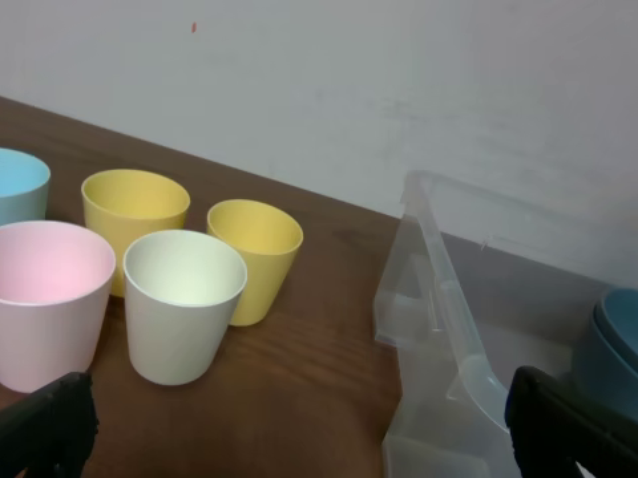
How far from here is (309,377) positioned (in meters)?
0.33

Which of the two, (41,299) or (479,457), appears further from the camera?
(41,299)

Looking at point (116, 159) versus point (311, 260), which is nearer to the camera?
point (311, 260)

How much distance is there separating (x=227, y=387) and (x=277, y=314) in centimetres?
9.5

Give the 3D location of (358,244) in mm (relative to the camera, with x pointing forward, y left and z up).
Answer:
(540, -47, -7)

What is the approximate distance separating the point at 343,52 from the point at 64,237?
1.353 ft

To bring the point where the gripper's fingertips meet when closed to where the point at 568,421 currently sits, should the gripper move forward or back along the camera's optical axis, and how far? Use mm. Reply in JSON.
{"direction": "back", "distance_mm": 18}

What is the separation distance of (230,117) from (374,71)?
20.3cm

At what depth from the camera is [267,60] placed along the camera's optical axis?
0.56m

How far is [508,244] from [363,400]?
208 mm

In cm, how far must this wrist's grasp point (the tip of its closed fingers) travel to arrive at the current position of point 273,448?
20.3

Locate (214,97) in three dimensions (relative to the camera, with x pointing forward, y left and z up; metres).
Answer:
(0.585, 0.144, 0.195)

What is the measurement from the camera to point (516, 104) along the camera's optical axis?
55.3cm

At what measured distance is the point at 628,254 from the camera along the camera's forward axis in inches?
16.39

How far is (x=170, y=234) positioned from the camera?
286 mm

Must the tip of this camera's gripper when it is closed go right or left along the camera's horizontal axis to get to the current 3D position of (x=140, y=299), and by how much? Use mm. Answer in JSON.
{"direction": "left", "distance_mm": 93}

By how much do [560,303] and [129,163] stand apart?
0.52m

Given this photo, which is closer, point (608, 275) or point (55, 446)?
point (55, 446)

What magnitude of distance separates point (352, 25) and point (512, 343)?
40.5cm

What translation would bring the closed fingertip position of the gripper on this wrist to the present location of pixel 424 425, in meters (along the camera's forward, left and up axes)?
(0.141, -0.064, -0.067)

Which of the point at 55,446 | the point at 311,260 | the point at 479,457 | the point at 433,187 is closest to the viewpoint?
the point at 55,446

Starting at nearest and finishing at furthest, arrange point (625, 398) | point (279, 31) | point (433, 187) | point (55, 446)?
point (55, 446) < point (625, 398) < point (433, 187) < point (279, 31)

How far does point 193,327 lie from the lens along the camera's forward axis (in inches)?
9.68

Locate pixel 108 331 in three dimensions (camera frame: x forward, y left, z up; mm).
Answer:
(306, 155, -68)

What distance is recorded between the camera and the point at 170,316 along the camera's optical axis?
0.24 meters

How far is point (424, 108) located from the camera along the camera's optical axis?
567 mm

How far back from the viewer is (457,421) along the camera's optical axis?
0.664 ft
